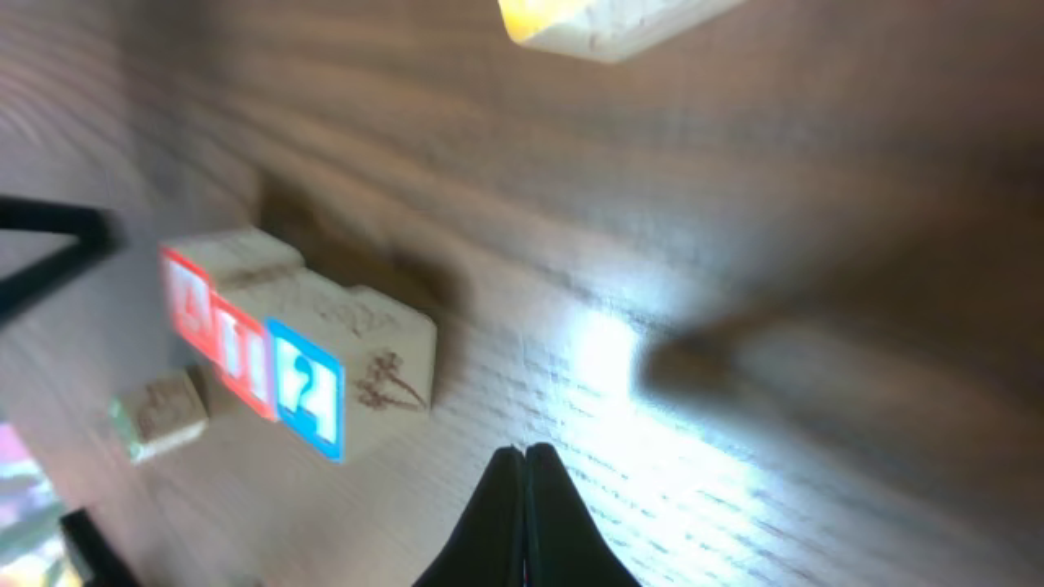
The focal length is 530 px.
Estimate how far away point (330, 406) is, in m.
0.12
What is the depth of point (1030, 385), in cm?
7.2
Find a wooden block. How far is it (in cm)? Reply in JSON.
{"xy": [349, 361], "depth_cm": 11.9}
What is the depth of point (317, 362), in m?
0.12
